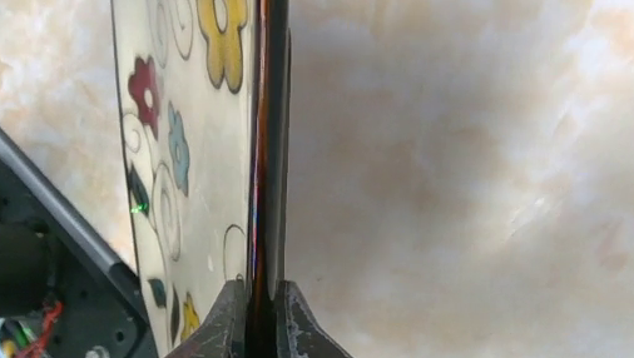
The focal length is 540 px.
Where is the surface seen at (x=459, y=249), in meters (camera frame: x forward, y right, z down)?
(0.250, 0.064, 0.033)

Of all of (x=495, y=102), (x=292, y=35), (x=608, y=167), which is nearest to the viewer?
(x=608, y=167)

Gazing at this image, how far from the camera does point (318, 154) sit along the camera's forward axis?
282 mm

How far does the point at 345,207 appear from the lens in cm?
27.5

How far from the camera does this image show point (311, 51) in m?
0.289

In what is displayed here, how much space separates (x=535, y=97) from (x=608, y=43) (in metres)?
0.034

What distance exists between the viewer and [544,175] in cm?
23.9

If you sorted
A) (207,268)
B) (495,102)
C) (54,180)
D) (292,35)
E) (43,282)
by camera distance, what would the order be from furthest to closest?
(54,180) > (43,282) > (292,35) > (495,102) > (207,268)

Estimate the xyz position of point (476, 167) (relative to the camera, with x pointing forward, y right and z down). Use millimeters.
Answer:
(251, 72, -5)

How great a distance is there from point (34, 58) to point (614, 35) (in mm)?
357

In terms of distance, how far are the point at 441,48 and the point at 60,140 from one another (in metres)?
0.257

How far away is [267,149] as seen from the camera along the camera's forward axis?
0.118 meters

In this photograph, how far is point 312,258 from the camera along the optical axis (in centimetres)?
27.9

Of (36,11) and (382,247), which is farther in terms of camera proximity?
(36,11)

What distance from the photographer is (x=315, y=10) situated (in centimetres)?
29.0

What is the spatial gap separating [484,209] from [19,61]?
1.111 ft

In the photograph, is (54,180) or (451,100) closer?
(451,100)

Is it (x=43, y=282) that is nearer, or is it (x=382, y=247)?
(x=382, y=247)

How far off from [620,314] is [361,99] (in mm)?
148

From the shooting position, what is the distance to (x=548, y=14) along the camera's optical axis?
24.5cm

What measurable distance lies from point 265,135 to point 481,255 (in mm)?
161

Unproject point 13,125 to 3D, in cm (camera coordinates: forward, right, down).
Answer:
(38.5, -22.3, -3.9)

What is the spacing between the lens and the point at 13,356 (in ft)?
1.184
